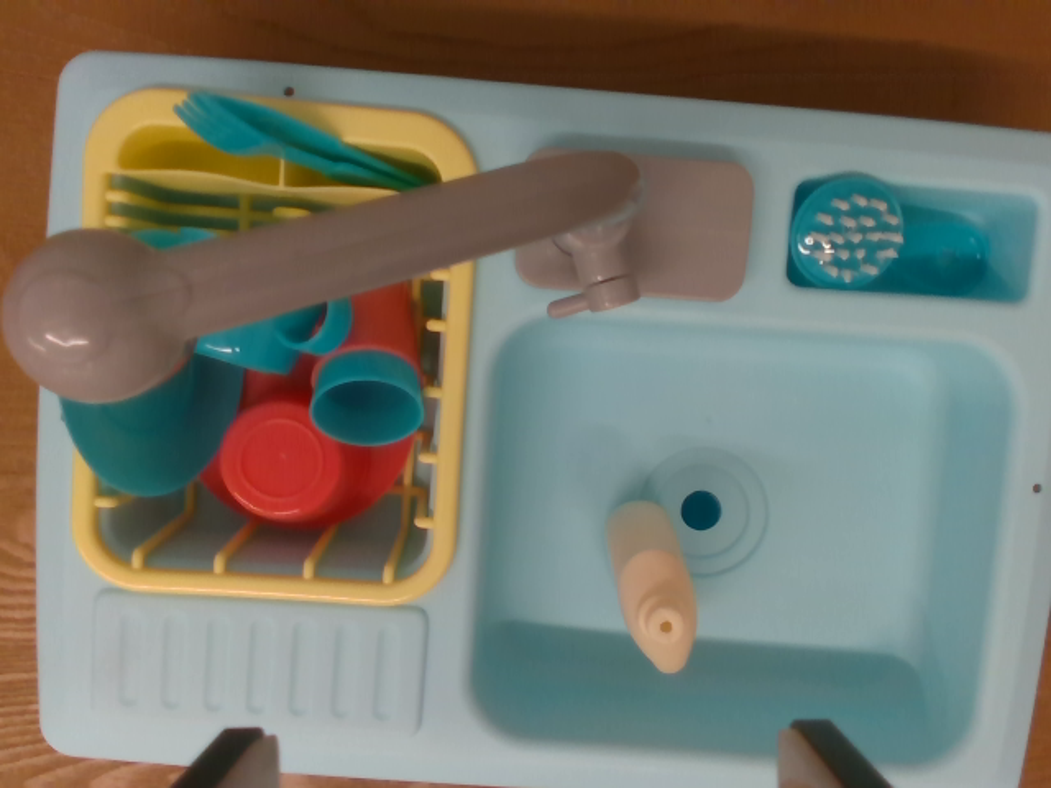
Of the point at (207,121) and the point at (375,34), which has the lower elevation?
the point at (375,34)
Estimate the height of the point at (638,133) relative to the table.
92 mm
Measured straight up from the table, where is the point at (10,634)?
0 mm
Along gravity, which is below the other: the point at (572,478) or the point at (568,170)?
the point at (572,478)
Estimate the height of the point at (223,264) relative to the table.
275 mm
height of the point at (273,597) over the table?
96 mm
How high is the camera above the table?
471 mm
